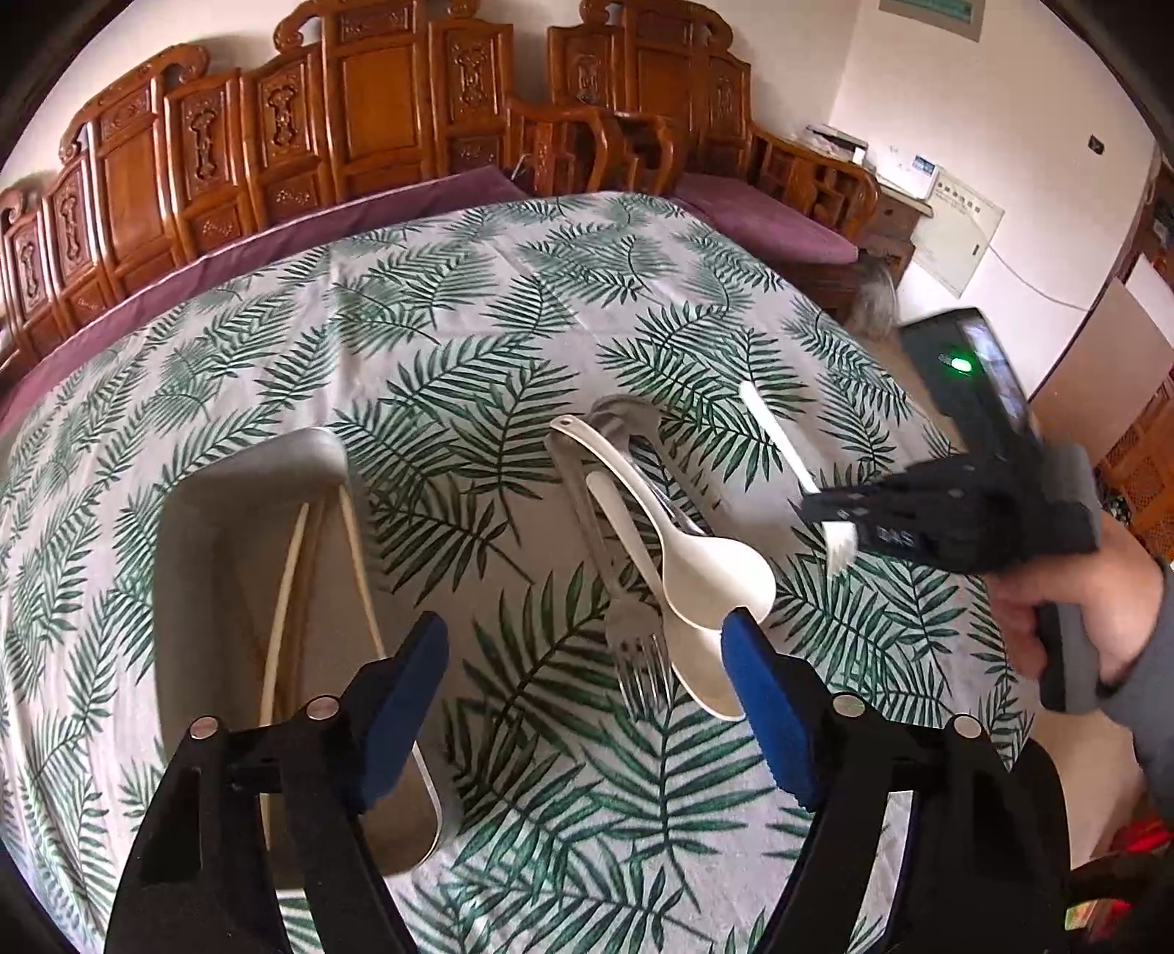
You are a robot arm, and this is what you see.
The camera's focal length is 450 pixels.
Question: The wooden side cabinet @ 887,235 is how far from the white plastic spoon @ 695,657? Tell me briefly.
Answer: 1648 mm

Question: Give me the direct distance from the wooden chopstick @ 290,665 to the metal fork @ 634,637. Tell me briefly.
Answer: Close to 176 mm.

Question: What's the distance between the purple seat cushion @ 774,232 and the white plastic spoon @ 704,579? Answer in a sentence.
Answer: They're about 943 mm apart.

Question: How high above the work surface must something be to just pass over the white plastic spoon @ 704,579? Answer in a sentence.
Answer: Its top is 24 mm up.

